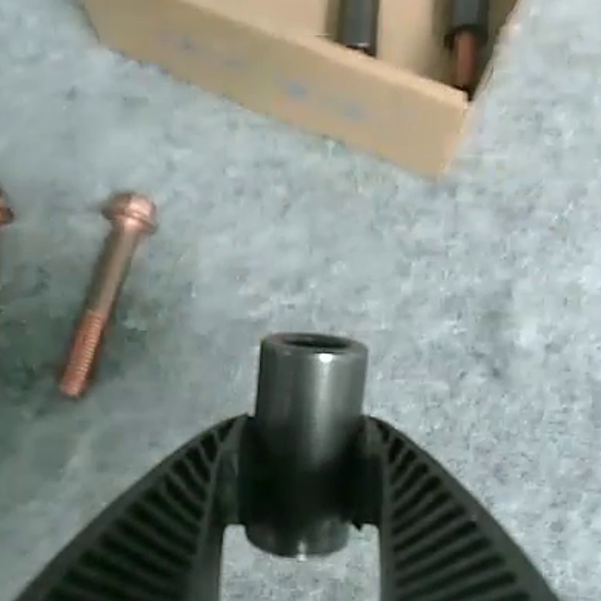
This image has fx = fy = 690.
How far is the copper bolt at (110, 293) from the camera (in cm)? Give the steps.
Actual size ≈ 7.3 cm
Endpoints: (85, 391), (136, 193)
Size in the image = √((136 − 85)² + (391 − 193)²) = 204 px
Distance from the camera = focal length × actual size ÷ size in the image = 690 × 7.3 ÷ 204 = 24.7 cm
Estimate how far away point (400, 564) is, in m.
0.09
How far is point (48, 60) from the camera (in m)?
0.28
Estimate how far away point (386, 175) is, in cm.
27.4
